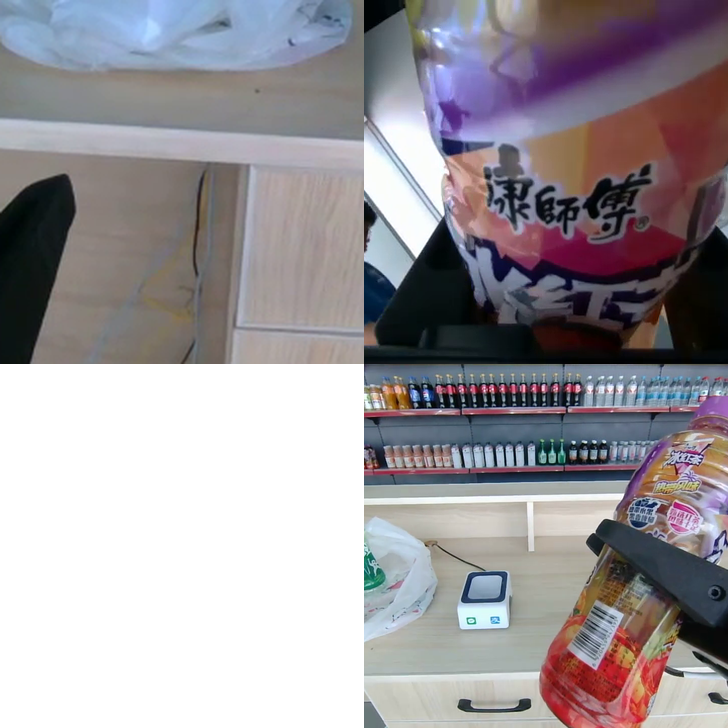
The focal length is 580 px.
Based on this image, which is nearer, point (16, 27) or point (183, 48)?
point (183, 48)

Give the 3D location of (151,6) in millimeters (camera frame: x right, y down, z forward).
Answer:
(-13, -80, 275)

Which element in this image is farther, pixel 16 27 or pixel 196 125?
pixel 16 27

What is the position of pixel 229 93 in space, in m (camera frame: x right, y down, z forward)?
(0.028, -0.051, 0.338)

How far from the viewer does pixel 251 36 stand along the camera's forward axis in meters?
0.304

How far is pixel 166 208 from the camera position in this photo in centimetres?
88.4

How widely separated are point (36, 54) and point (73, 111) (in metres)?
0.069

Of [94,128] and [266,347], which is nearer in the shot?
[94,128]

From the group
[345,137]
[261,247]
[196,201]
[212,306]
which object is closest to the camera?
[345,137]

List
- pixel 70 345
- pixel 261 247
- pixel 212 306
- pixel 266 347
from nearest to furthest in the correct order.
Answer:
pixel 261 247 → pixel 266 347 → pixel 212 306 → pixel 70 345

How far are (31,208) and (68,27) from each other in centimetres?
18.8

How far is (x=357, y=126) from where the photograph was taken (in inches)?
12.00

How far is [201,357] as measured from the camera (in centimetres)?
106.1

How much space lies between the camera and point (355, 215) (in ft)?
1.049

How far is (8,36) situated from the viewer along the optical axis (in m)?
0.368

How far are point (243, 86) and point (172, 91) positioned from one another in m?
0.043

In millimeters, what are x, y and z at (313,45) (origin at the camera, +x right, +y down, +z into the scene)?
(85, -88, 372)

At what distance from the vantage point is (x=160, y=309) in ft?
3.309

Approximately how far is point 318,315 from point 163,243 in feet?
1.858

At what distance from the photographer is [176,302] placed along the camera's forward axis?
3.263ft

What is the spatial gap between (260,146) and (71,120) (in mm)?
97

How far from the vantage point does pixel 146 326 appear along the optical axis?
1.037m

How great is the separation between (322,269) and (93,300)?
730 mm
